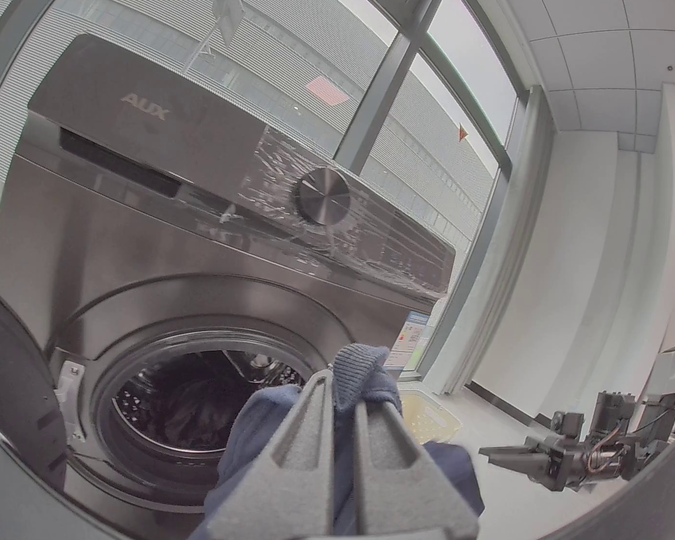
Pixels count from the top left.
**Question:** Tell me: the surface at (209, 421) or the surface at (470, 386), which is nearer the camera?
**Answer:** The surface at (209, 421).

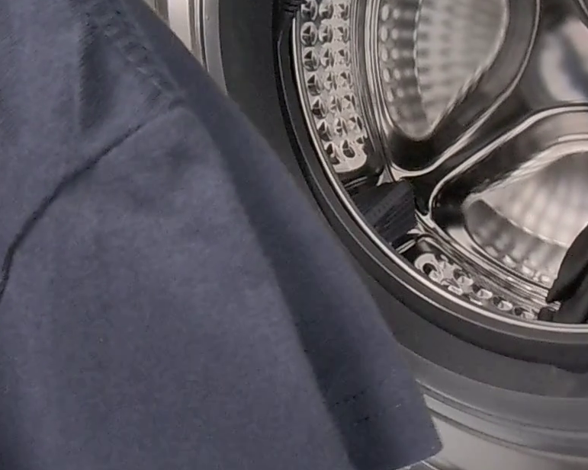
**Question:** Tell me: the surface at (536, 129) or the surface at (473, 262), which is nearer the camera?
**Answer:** The surface at (536, 129).

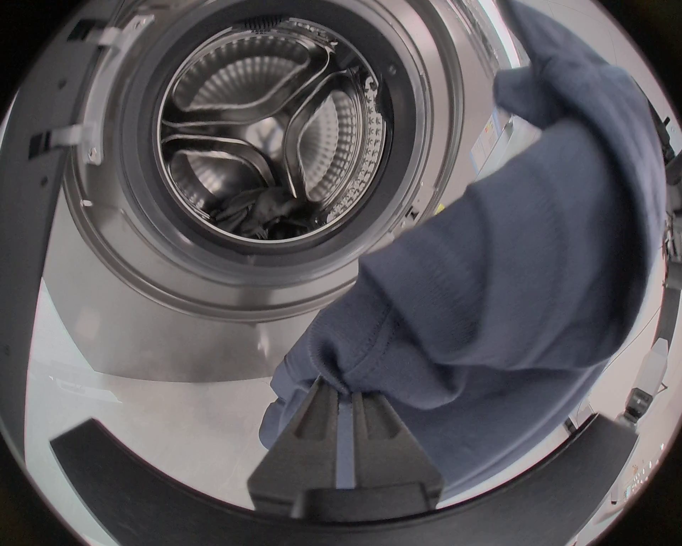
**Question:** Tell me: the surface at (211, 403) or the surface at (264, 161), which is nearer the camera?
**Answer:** The surface at (211, 403).

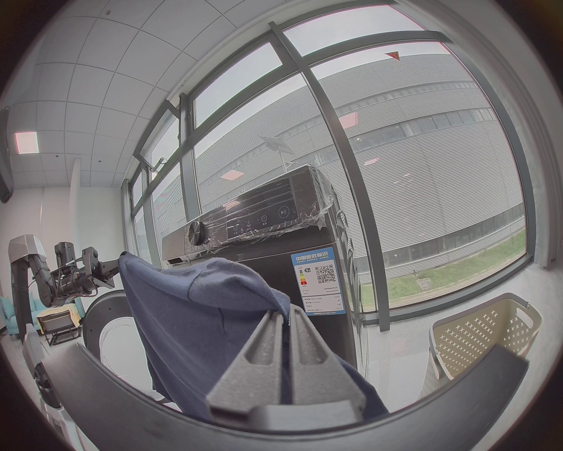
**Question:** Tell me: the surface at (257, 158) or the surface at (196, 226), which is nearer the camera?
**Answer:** The surface at (196, 226).

